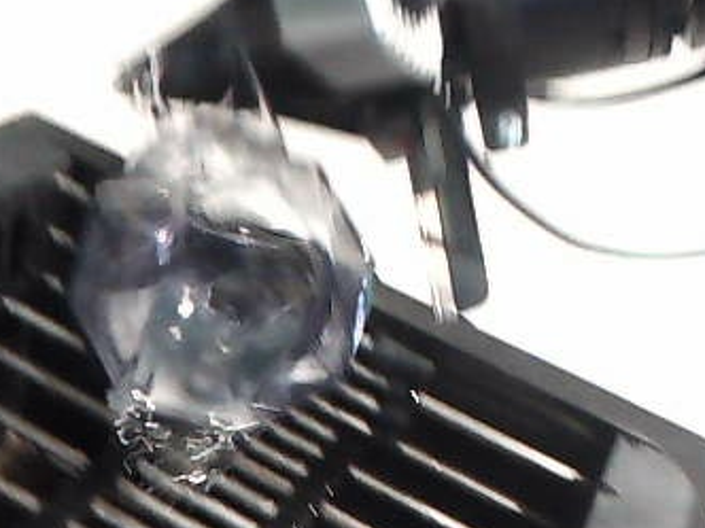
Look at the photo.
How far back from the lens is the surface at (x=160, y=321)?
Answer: 9.4 inches
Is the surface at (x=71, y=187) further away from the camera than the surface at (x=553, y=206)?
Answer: no
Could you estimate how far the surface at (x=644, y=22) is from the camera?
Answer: 10.2 inches
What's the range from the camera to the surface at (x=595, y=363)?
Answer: 18.7 inches
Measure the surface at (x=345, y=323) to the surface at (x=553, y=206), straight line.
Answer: 14.9 inches
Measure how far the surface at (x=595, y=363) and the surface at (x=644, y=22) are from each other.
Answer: 9.8 inches
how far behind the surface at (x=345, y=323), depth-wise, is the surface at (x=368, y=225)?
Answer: 11.1 inches
